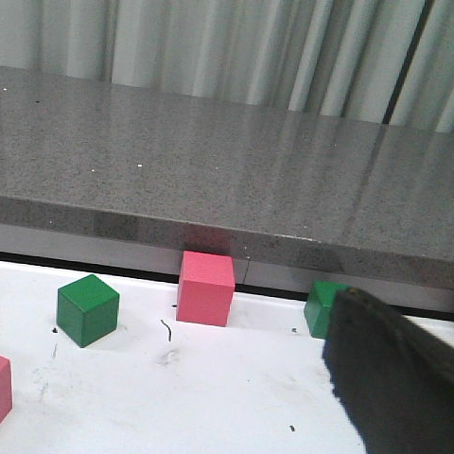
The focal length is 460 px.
### What's the camera's distance to the pink cube at column 205, row 290, in centimetres? Just the number.
52.2

### What's the minimum gripper opening that fits around the pink cube at column 205, row 290, in centimetres? Just the number.
6.1

